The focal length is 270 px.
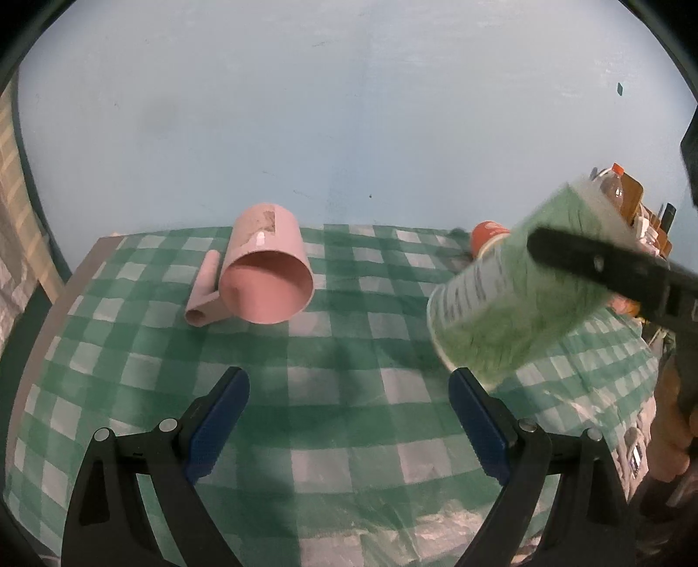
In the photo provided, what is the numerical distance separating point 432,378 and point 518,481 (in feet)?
0.53

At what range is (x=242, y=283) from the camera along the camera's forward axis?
0.735 ft

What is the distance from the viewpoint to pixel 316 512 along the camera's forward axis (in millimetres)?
115

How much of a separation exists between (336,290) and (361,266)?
0.172 feet

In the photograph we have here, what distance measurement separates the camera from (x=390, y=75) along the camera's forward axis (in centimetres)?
23.1

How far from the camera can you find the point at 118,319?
17.8cm

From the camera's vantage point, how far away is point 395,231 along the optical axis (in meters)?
0.37

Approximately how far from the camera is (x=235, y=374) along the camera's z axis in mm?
99

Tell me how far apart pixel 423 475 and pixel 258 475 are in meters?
0.10

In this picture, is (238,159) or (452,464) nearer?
(452,464)

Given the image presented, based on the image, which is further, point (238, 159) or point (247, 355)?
point (238, 159)

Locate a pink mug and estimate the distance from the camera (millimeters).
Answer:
[266,273], 249 millimeters

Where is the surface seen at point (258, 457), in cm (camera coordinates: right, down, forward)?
(-5.5, 10.0, 13.5)

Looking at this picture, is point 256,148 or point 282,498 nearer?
point 282,498

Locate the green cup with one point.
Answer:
(519, 288)

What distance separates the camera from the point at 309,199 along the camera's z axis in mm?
326

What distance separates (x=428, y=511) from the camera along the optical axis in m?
0.12

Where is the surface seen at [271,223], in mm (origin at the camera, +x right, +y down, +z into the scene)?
(-61, -56, 202)

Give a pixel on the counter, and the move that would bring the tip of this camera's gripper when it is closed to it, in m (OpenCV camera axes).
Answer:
(332, 393), offset (-0.011, 0.035, 0.048)
